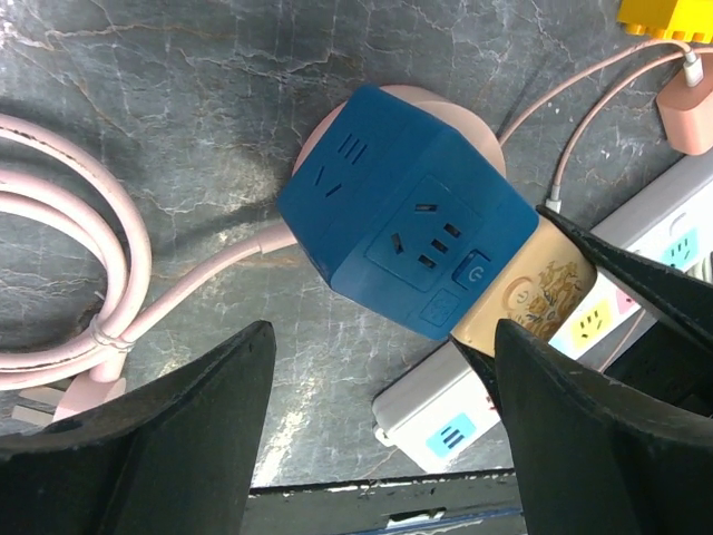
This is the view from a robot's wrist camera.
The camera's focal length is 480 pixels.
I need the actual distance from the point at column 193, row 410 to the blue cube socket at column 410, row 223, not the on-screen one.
8.1 cm.

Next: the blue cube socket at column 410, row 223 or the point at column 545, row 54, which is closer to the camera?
The blue cube socket at column 410, row 223.

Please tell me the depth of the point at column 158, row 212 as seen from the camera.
20.1 cm.

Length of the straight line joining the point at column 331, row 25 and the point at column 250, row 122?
5.0 cm.

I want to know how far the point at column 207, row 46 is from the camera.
17.6 cm.

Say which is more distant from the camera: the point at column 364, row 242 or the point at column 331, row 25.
The point at column 331, row 25.

